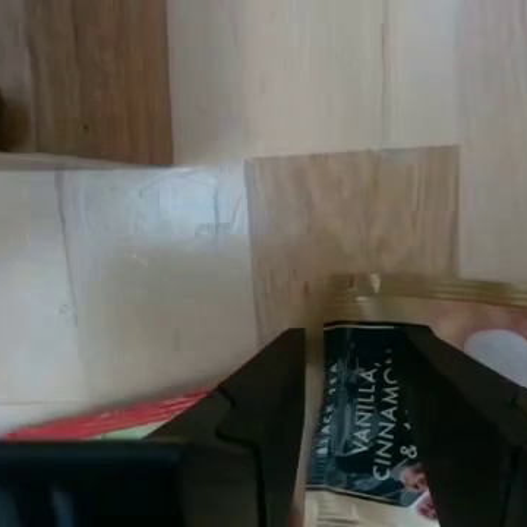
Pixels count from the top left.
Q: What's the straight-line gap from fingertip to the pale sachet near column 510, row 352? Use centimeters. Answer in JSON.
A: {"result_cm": 3.3}
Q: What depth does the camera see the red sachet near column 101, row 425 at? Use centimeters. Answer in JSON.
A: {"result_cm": 9.9}
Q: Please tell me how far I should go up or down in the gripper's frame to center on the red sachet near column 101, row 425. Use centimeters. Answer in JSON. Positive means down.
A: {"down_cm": 1.0}
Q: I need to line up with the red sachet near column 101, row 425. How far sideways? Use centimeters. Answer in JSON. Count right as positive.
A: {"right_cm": -5.5}
